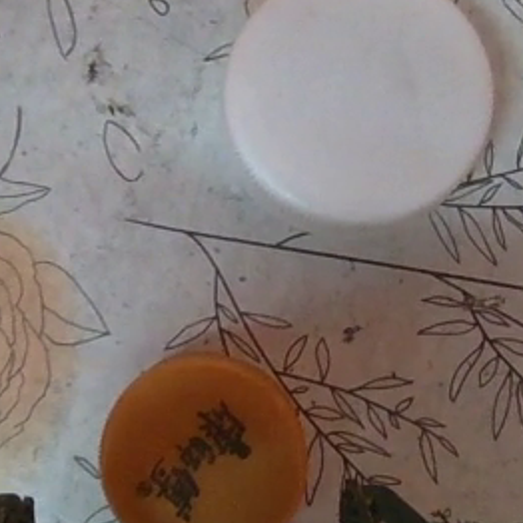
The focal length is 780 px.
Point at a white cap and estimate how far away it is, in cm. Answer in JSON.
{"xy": [358, 70], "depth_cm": 11.3}
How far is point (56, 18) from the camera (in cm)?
12.8
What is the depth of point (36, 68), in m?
0.128
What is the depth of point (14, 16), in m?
0.129
